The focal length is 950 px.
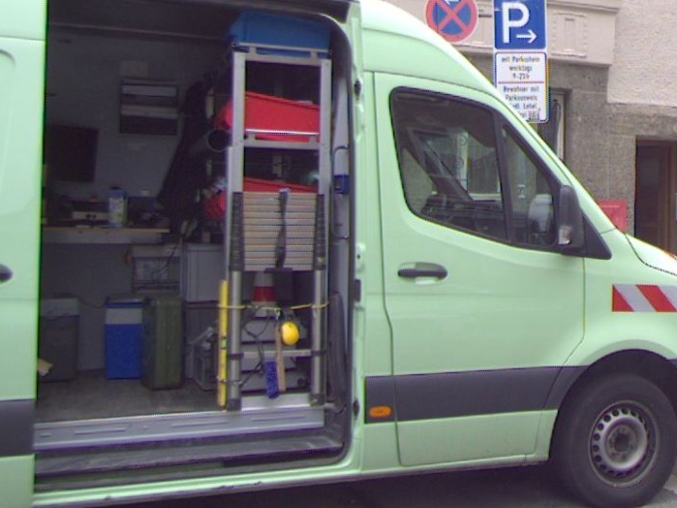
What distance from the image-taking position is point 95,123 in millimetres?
5959

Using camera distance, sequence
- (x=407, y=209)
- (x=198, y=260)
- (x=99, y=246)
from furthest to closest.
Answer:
(x=99, y=246) → (x=198, y=260) → (x=407, y=209)

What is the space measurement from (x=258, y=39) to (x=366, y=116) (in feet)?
2.16

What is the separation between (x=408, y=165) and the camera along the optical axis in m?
4.57

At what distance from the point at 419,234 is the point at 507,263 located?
49cm

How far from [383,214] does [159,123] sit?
2043 millimetres

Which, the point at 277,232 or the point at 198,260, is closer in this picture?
the point at 277,232

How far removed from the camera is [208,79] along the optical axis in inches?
230

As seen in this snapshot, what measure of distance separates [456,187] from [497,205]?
0.90 feet

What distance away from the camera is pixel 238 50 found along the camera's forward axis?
469 centimetres

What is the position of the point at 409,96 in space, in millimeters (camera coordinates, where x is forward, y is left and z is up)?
(4717, -350, 750)

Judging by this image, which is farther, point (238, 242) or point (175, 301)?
point (175, 301)

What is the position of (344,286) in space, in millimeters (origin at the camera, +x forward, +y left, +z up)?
(4578, -38, -144)

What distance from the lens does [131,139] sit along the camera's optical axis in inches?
239

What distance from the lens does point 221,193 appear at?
4713mm

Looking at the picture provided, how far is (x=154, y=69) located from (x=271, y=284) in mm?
1476

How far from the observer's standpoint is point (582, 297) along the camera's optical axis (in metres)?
4.80

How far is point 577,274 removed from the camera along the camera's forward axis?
15.7 ft

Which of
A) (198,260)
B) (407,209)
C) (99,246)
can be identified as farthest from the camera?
(99,246)

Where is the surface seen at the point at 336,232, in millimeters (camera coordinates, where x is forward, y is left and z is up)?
(4822, 2, 106)

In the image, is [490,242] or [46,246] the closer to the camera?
[490,242]

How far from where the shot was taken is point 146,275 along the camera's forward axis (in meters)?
6.05

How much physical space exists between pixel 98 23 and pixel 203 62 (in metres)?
0.61
